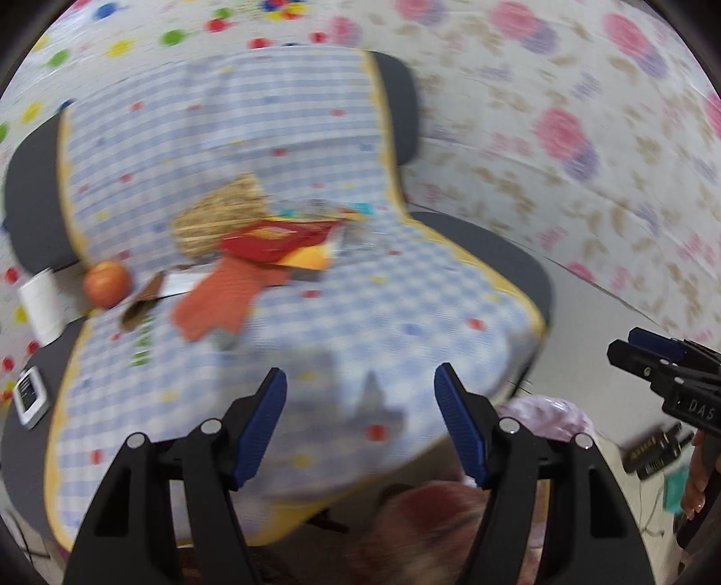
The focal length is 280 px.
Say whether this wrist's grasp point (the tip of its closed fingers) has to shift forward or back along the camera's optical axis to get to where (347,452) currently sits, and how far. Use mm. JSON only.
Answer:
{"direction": "forward", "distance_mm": 69}

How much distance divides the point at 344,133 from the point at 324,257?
0.935ft

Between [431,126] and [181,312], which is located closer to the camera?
[181,312]

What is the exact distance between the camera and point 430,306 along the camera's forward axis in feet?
0.960

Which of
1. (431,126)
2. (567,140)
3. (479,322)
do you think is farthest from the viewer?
(431,126)

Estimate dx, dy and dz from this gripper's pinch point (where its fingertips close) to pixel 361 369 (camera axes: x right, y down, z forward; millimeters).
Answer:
(2, 19, 93)

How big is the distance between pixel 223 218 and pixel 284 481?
0.317m

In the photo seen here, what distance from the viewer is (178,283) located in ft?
1.007

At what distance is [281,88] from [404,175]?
420 mm

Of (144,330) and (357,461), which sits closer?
(357,461)

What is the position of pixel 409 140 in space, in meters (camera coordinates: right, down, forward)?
(0.101, -0.329, 0.483)

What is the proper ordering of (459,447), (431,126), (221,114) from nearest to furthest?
1. (459,447)
2. (221,114)
3. (431,126)

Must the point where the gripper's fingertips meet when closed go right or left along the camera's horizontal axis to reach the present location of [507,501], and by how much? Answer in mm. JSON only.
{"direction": "right", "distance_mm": 34}

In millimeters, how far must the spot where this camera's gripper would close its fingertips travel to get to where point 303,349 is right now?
113

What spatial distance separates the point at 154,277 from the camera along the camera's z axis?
1.107 feet

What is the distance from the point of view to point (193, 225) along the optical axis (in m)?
0.315

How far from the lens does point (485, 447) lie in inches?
2.60

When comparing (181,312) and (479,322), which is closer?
(181,312)

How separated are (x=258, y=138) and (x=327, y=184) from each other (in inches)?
5.85

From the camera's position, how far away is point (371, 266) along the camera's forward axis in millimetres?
359

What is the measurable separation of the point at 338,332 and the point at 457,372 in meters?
0.115

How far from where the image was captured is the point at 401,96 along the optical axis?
1.426 ft

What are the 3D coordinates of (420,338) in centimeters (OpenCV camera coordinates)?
(5.7, 3.2, 25.6)

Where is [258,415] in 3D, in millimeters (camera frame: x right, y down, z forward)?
(-34, 37, 83)

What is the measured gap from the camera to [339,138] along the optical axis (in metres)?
0.422

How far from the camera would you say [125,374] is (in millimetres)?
202

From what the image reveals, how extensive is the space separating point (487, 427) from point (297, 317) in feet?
0.717
